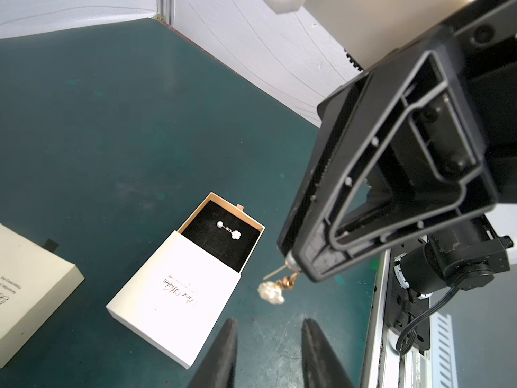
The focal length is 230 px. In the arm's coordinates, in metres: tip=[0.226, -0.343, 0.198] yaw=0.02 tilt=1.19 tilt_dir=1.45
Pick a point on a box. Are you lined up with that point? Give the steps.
Box: at (169, 303)
Where the gripper would land, going straight down: (209, 377)
Error right in the picture ~ -0.050 m
Error up in the picture ~ 0.048 m
Picture right, in the arm's axes = (cos(yaw), sin(yaw)) = (cos(0.02), sin(0.02)) = (1.000, 0.020)
Picture up, in the arm's axes = (-sin(yaw), cos(yaw)) = (-0.020, 1.000)
Move = error right * picture right + error up * picture up = -0.050 * (1.000, 0.020) + 0.048 * (-0.020, 1.000) = (-0.051, 0.047) m
Goal = tip + move = (0.226, -0.343) + (-0.051, 0.047) = (0.175, -0.296) m
Distance to move = sqrt((-0.051)**2 + 0.047**2) = 0.069 m
Lined up (within 0.02 m)? 0.069 >= 0.02, so no
